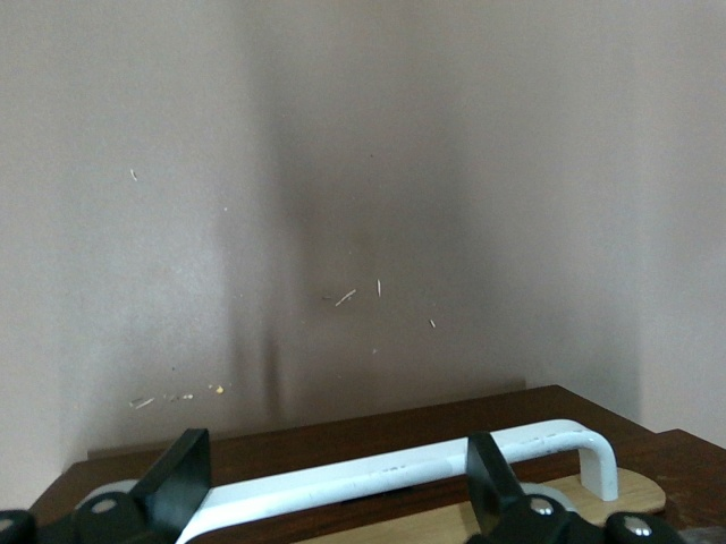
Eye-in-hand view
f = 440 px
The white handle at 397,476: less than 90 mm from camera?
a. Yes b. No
b.
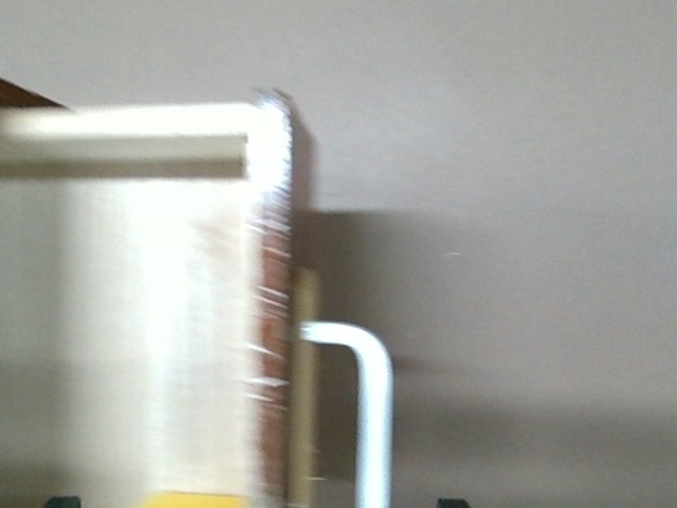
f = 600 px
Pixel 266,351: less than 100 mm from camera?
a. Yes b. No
b.
